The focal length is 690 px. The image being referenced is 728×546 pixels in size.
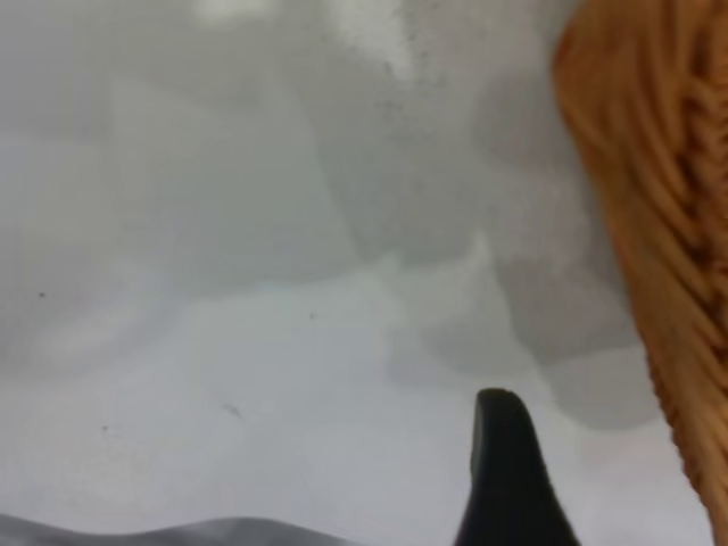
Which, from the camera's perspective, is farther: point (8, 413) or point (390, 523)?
point (390, 523)

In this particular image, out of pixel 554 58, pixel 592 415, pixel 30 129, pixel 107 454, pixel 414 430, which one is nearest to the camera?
pixel 30 129

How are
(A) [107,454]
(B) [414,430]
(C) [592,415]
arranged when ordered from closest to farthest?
(A) [107,454] < (B) [414,430] < (C) [592,415]

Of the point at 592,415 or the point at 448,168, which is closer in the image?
the point at 448,168

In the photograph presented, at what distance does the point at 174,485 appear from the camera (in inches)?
9.02

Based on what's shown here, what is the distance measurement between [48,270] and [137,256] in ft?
0.075

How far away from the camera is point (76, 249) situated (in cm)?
18.9

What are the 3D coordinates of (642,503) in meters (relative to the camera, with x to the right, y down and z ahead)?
(0.114, 0.094, 0.298)

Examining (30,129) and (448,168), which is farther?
(448,168)

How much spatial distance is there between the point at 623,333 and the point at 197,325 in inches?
5.92

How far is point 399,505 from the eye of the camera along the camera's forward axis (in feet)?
0.855

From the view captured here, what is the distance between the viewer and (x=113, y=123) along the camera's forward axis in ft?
0.586

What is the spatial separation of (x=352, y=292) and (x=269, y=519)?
90mm

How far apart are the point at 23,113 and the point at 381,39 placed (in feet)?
0.303

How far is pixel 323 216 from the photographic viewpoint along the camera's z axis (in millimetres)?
204

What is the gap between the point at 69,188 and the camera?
0.598 feet

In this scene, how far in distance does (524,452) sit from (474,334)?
0.135 metres

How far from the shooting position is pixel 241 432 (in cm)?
22.8

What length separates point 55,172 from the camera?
18.0 centimetres

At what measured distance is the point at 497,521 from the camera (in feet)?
0.284

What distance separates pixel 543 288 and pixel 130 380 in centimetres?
13.6

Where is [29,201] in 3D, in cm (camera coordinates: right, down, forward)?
(-8.8, -2.0, 18.1)

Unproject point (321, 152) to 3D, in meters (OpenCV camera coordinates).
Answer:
(-0.014, -0.036, 0.196)
